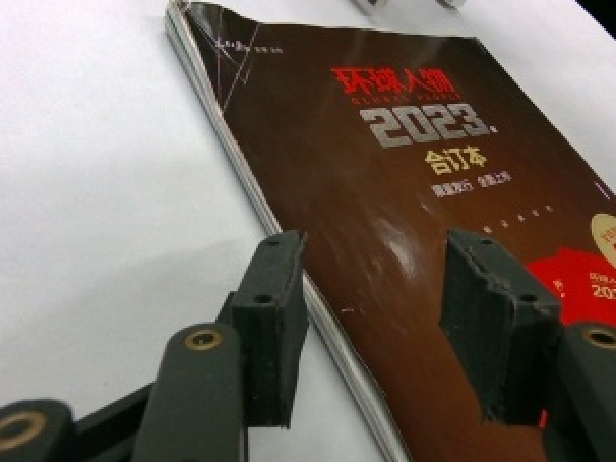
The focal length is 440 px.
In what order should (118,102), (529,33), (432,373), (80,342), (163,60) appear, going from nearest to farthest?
(80,342) → (432,373) → (118,102) → (163,60) → (529,33)

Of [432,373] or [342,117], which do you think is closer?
[432,373]

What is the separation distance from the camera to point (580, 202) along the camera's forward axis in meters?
0.228

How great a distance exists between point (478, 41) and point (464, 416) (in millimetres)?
266

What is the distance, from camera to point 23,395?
0.102 m

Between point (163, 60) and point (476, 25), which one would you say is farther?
point (476, 25)

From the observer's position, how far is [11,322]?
11.0 cm

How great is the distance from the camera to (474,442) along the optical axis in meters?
0.127

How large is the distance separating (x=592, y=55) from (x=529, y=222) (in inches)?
11.88

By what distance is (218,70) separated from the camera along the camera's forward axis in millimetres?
176

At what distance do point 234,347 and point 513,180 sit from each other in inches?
7.60

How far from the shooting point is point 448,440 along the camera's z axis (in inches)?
4.90

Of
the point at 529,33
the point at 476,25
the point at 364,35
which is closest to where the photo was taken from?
the point at 364,35

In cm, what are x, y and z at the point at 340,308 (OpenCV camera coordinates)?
(1.0, 2.4, 13.7)

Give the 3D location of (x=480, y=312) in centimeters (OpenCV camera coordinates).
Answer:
(3.3, 1.5, 8.1)

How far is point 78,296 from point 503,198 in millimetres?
178

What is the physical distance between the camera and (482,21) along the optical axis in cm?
33.7

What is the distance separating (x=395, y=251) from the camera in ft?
0.525

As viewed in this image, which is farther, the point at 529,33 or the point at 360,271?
the point at 529,33

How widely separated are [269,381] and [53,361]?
6.4 cm

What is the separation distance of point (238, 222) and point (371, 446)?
0.080 m

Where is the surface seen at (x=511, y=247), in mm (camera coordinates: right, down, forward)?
(88, 7, 185)

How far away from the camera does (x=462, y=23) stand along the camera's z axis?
32.0 cm
